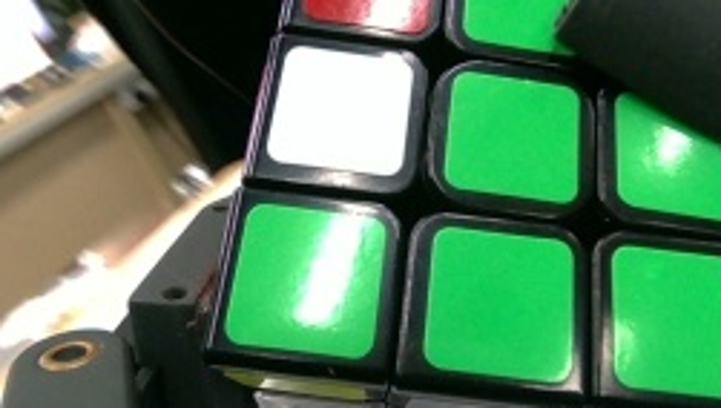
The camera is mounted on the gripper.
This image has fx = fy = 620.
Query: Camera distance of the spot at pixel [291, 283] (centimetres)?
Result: 6.8 cm
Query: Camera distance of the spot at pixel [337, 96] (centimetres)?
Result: 7.5 cm
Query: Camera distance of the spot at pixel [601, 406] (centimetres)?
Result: 6.1 cm
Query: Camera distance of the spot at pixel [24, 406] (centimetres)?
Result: 6.4 cm
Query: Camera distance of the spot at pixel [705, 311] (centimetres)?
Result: 6.4 cm
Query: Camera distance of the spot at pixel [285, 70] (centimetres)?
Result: 7.6 cm
